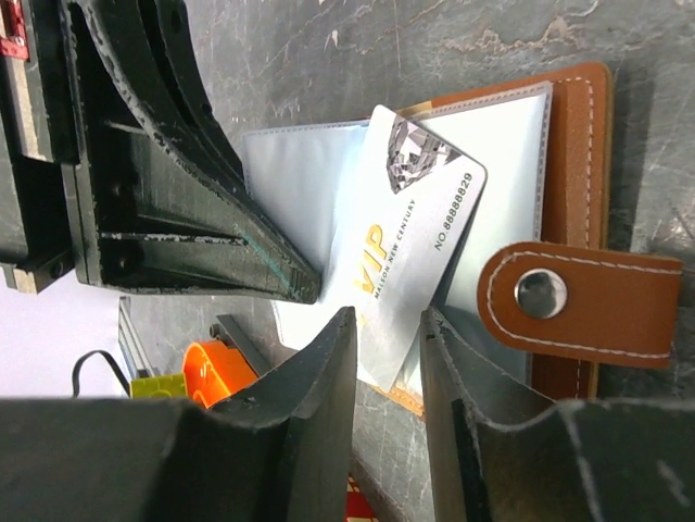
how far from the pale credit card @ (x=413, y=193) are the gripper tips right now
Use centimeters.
Roughly 3.9cm.
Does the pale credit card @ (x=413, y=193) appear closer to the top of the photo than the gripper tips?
Yes.
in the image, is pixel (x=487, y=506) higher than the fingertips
No.
